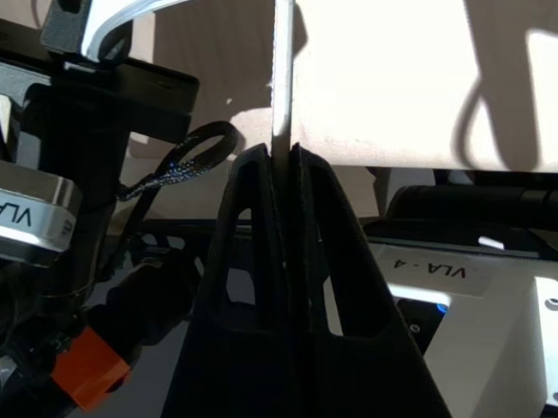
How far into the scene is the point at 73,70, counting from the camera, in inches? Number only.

9

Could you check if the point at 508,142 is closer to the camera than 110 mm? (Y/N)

N

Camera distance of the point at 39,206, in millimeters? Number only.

181

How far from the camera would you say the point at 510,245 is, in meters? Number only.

0.45

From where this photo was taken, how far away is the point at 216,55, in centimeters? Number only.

33

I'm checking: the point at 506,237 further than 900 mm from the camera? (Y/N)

N

